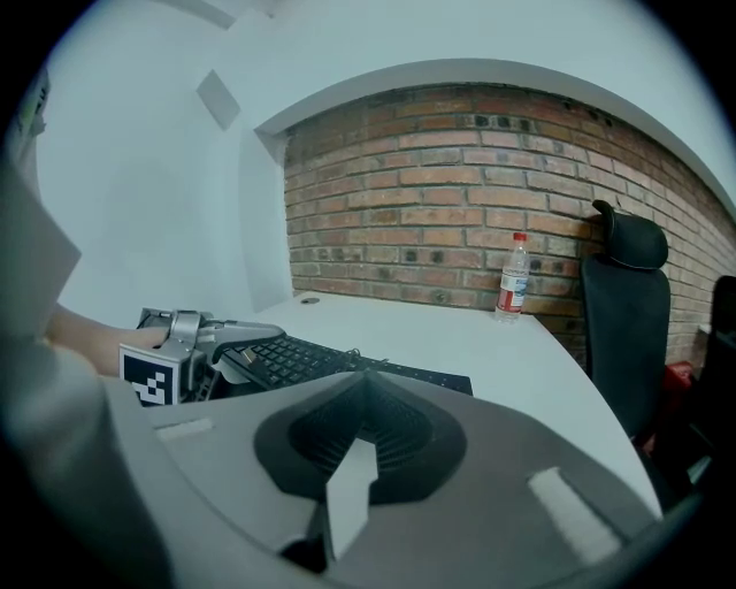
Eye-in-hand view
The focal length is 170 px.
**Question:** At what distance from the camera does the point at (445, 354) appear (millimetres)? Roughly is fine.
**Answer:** Estimated at 308 mm.

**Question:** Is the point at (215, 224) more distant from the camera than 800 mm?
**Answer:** No.

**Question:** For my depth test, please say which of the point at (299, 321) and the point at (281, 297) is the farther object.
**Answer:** The point at (281, 297) lies farther out.

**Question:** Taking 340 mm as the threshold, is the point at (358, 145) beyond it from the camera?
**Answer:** Yes.

